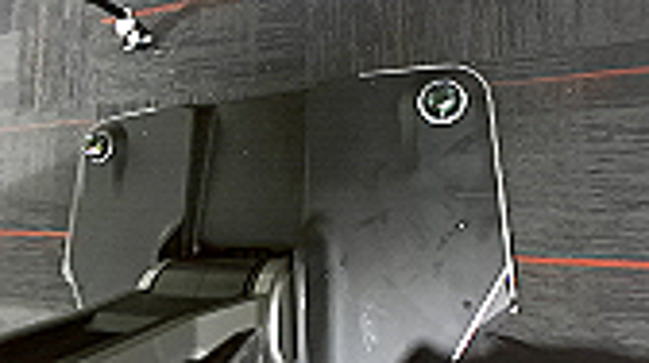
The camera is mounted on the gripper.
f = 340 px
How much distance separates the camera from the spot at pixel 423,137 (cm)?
Somewhere near 40.4 centimetres.
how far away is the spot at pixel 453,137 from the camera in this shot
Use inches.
About 15.5 inches from the camera.
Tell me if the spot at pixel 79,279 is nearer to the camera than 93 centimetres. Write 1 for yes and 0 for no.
1
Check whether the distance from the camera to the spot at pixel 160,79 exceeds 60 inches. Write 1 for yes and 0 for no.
0
